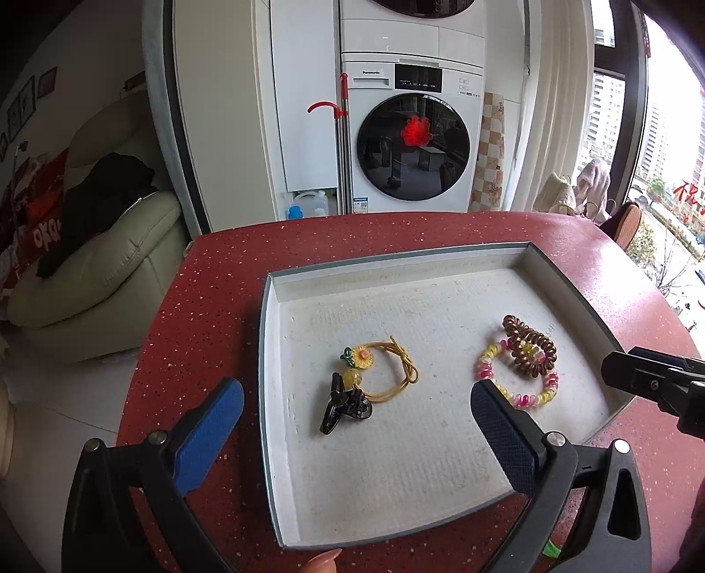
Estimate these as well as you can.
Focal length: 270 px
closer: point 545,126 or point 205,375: point 205,375
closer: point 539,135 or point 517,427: point 517,427
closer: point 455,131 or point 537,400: point 537,400
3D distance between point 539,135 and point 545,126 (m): 0.059
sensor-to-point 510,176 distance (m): 1.177
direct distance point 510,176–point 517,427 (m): 1.527
